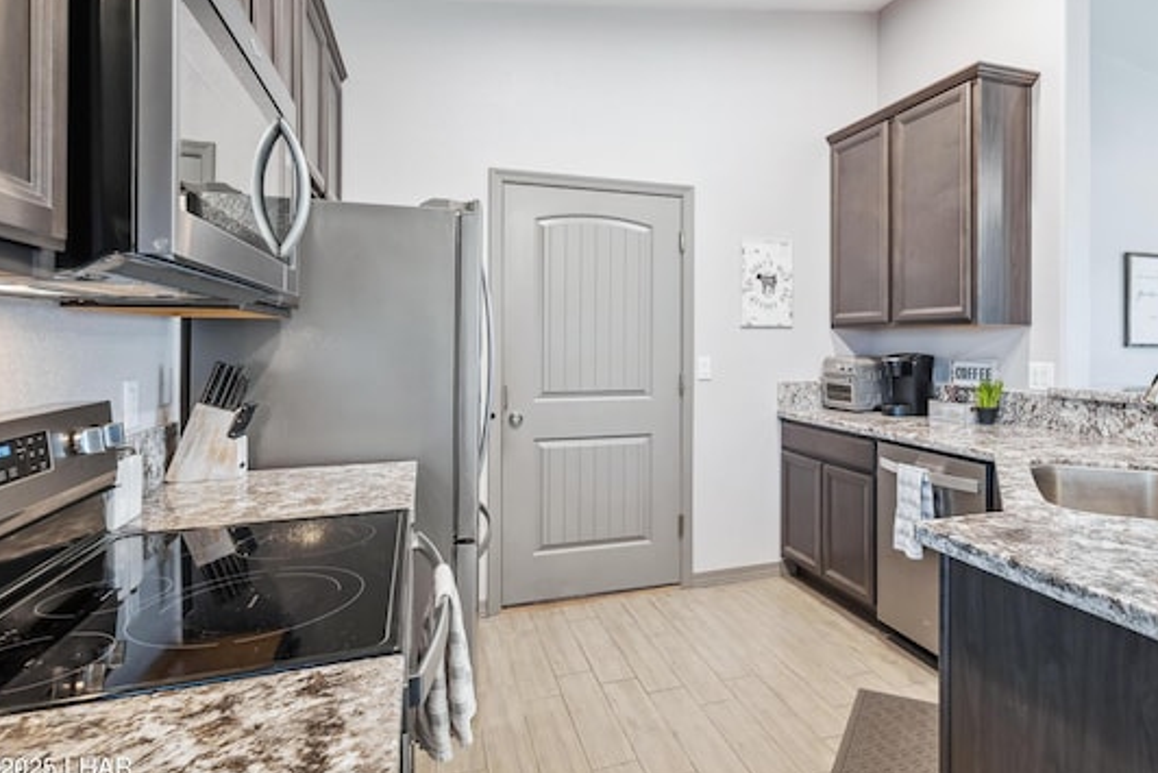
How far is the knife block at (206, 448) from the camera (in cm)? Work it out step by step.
Endpoints: (168, 467), (247, 467)
Physical size ≈ 20.4 cm
Size in the image = 247 - 168 = 79 px
Focal length ≈ 680 px
Depth = focal length × physical size / size in the image = 680 × 20.4 / 79 = 175.6 cm
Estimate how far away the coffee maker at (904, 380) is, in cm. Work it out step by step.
Endpoints: (908, 352), (908, 415)
Physical size ≈ 31.0 cm
Size in the image = 415 - 352 = 63 px
Depth = focal length × physical size / size in the image = 680 × 31.0 / 63 = 334.6 cm
